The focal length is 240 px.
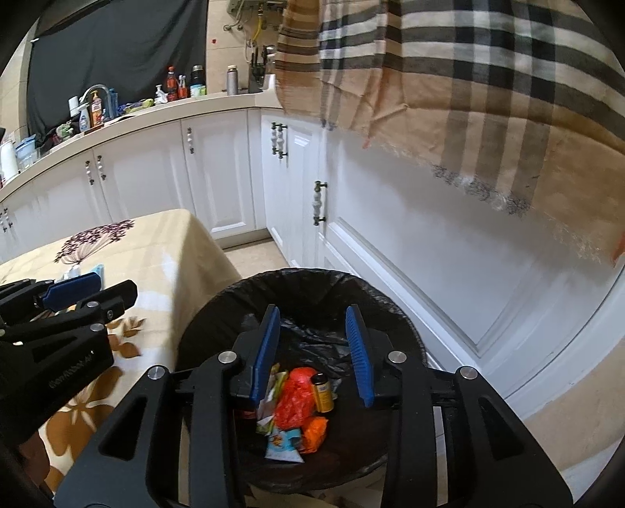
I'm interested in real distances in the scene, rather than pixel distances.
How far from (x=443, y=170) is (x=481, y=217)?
0.079 metres

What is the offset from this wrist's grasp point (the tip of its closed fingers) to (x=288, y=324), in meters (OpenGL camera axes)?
(-0.039, -0.073, -0.219)

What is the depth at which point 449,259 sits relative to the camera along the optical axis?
0.290m

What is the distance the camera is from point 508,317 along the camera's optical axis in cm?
21.3

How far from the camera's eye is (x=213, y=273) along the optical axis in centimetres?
35.7

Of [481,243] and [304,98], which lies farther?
[304,98]

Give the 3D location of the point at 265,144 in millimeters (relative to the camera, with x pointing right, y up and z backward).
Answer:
(-207, 454, -940)

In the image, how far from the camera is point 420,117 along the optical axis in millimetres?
209

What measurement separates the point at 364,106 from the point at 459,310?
12.01 inches

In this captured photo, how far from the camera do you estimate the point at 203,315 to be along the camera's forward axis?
264mm

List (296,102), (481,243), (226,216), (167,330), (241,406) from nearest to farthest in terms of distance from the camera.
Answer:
(241,406)
(167,330)
(481,243)
(296,102)
(226,216)

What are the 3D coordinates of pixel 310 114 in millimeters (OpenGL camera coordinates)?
(-7, 282, -439)

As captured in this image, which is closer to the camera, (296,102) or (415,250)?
(415,250)

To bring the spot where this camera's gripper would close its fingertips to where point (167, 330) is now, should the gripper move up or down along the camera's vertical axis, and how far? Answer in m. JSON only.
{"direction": "down", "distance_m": 0.026}

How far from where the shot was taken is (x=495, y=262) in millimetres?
223

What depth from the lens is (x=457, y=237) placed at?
271 mm

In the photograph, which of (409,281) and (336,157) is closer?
(409,281)

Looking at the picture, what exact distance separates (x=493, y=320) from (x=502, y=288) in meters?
0.048

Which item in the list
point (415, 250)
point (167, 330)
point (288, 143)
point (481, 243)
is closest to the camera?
point (167, 330)

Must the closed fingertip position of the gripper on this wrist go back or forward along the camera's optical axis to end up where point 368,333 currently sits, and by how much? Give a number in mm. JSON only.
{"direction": "back", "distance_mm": 38}

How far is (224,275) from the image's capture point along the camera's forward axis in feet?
1.259

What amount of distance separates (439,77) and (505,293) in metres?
0.247

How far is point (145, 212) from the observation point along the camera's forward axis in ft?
3.001

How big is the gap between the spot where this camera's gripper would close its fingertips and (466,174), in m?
0.190

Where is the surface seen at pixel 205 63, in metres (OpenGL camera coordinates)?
(-0.682, 1.182, -1.051)

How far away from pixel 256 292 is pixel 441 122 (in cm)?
30.4

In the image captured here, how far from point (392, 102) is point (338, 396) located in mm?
373
